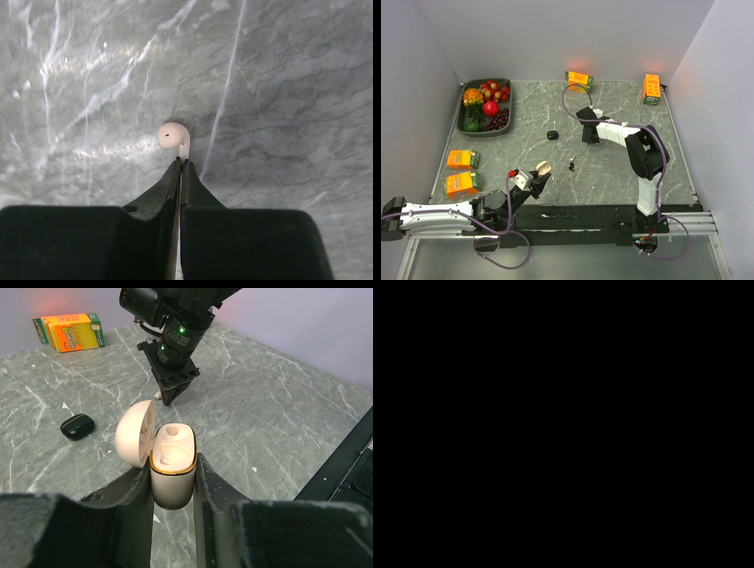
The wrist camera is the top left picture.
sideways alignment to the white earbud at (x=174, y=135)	left by 0.2 inches
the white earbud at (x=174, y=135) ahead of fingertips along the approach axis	0.4 inches
